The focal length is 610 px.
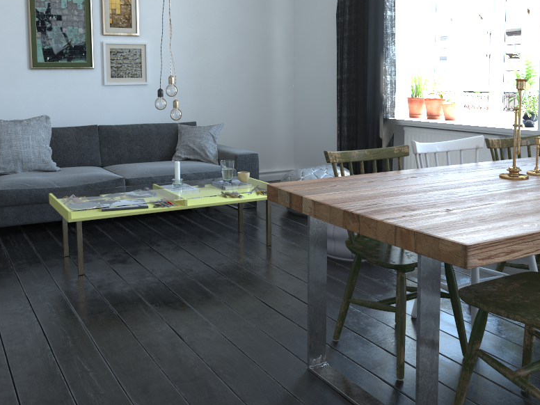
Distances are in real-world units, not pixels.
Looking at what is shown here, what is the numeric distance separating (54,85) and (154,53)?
100 cm

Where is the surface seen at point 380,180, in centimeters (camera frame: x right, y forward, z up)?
(44, 248, 9)

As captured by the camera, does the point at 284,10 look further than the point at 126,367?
Yes

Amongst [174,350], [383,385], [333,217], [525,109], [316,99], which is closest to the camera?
[333,217]

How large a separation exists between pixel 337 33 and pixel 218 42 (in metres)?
1.27

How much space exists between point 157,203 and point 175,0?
2.86 metres

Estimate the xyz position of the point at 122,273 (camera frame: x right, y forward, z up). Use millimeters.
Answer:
(-856, 3607, -410)

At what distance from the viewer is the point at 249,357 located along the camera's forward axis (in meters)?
2.57

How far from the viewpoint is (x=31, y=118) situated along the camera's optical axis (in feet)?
16.5

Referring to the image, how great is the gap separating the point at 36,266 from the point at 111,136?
1.92 metres

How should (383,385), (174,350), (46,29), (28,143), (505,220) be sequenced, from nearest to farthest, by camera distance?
(505,220) < (383,385) < (174,350) < (28,143) < (46,29)

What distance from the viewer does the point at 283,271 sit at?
365 cm

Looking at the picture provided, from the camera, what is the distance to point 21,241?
170 inches

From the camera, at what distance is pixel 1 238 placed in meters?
4.39

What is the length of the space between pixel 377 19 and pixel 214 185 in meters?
6.64

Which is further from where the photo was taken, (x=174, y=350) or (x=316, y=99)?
(x=316, y=99)

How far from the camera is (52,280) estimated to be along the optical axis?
138 inches

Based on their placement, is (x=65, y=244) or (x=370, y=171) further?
(x=370, y=171)

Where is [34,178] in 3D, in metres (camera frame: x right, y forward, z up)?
(-1.77, 4.57, 0.18)

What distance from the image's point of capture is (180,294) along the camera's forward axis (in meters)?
3.28

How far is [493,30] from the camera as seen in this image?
485 centimetres

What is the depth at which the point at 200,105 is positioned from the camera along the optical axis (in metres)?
6.18

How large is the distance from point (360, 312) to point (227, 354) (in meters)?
0.76
